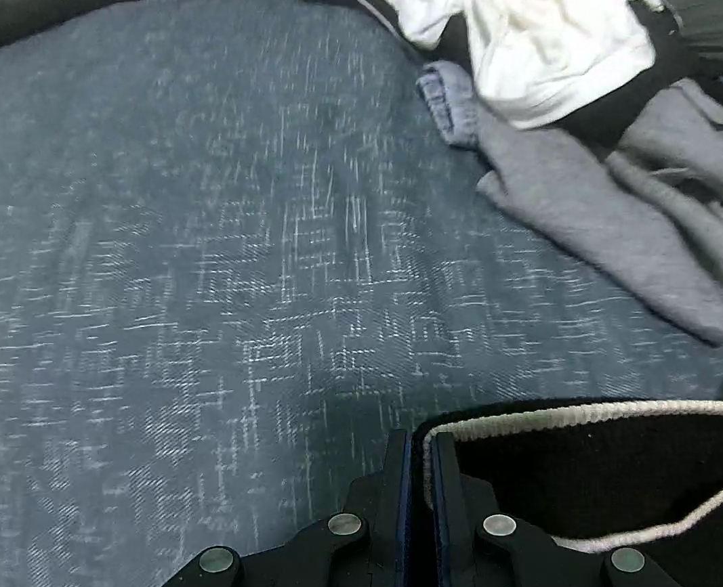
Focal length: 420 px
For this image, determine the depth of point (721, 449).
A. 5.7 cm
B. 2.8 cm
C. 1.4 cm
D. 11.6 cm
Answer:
D
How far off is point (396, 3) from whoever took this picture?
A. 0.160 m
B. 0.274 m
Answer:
B
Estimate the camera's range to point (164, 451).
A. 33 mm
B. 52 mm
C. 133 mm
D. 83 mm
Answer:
C
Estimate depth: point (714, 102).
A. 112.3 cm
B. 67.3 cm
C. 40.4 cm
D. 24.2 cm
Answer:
D
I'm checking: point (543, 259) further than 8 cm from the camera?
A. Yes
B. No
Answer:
A
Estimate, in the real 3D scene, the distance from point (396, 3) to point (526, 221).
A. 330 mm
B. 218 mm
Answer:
B
